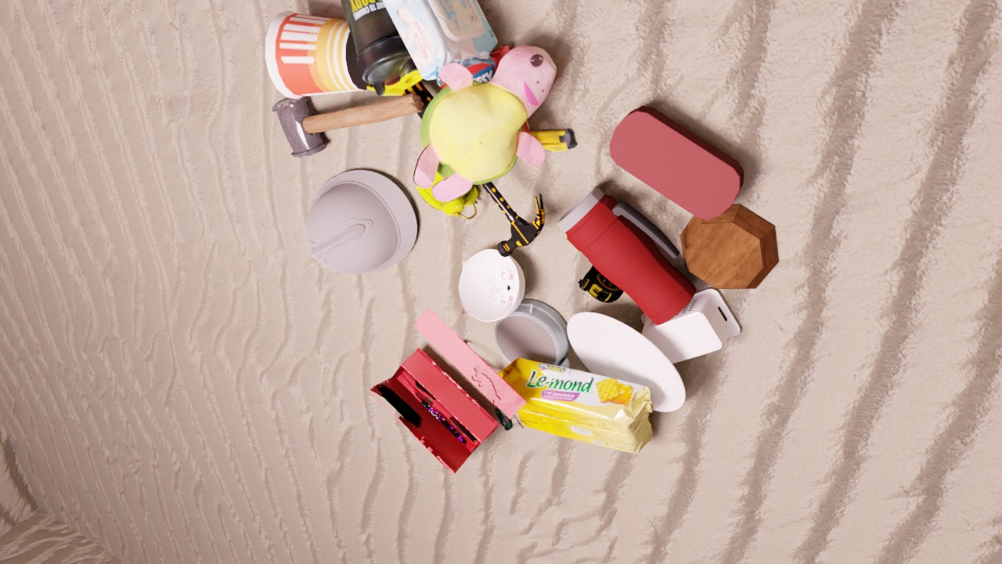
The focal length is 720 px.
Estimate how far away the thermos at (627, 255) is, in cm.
98.4
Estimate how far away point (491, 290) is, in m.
1.11
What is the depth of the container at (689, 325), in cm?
102.8
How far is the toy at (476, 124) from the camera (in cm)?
92.9
